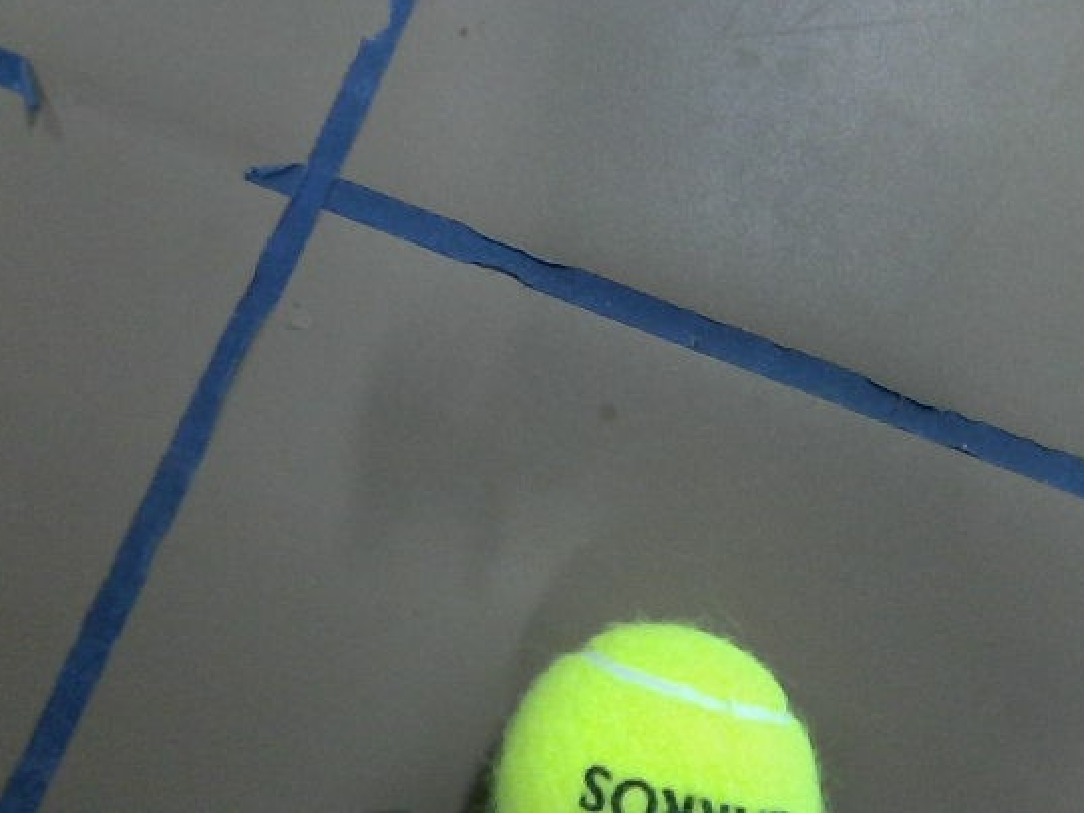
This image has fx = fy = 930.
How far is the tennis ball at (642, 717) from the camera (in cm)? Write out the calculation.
Physical span ≈ 5.9 cm
Opposite edges: (513, 717), (795, 717)
Apparent span = 795 − 513 = 282 px
Distance from the camera = focal length × physical span / apparent span = 930 × 5.9 / 282 = 19.5 cm
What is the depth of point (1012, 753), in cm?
23.8
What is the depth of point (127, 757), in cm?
23.4
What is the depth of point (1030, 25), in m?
0.271
